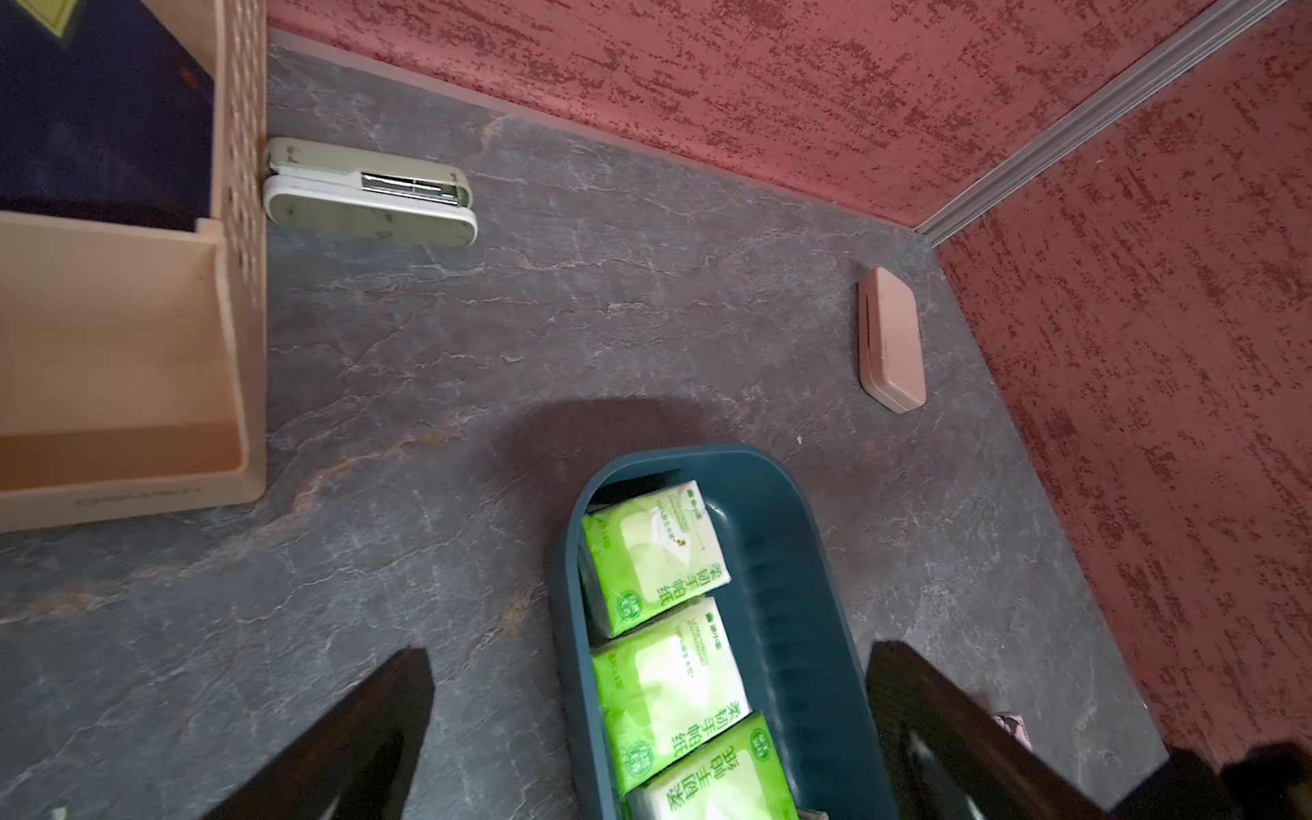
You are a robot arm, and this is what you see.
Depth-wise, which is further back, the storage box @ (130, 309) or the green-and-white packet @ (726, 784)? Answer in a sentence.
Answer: That would be the green-and-white packet.
